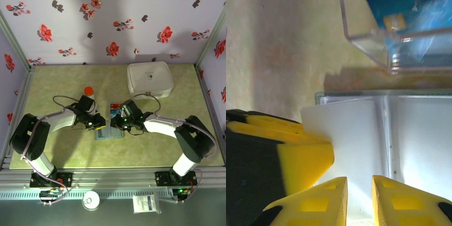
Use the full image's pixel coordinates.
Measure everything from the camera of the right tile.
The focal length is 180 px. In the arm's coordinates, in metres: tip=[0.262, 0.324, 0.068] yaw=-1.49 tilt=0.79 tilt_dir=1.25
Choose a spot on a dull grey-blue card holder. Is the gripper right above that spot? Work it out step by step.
Dull grey-blue card holder: at (439, 141)
Where the gripper would land: (404, 158)
Error right in the image: about 0.022 m
Error up in the image: about 0.016 m
Image right, in the arm's axes = (cos(yaw), sin(yaw)) = (cos(-1.49), sin(-1.49)) = (0.081, -0.997)
Image up, in the arm's axes = (-sin(yaw), cos(yaw)) = (0.997, 0.081)
Move = error right * image right + error up * image up = 0.022 * (0.081, -0.997) + 0.016 * (0.997, 0.081) = (0.018, -0.021) m
New position = tip + move = (0.262, 0.324) + (0.018, -0.021) = (0.280, 0.303) m
Length of the move = sqrt(0.018^2 + (-0.021)^2) = 0.028 m
Lined up (within 0.02 m)? 0.028 >= 0.02, so no
